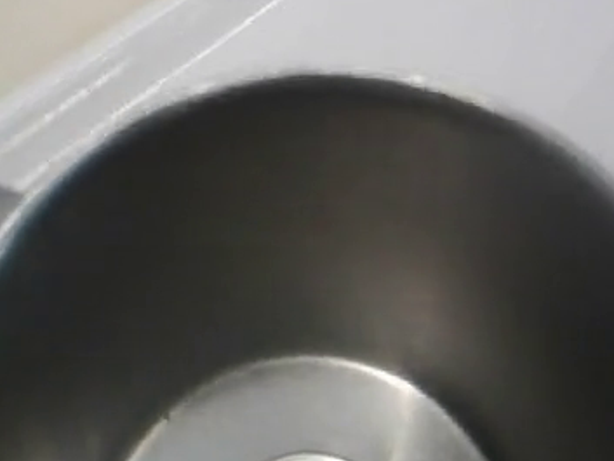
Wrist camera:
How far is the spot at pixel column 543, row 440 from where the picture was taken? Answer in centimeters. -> about 12.2 cm
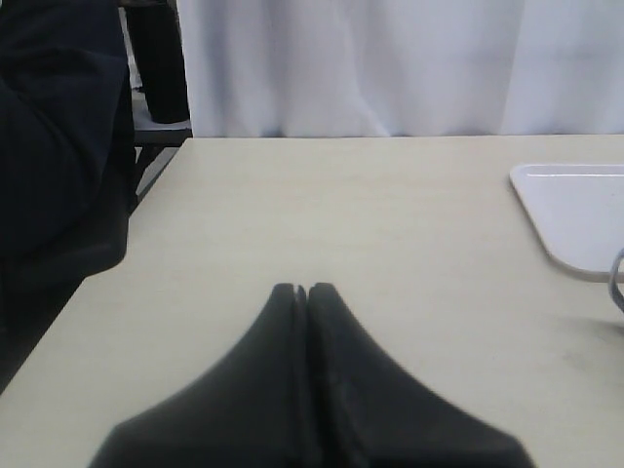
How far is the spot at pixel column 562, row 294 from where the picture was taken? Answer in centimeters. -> about 38.9 cm
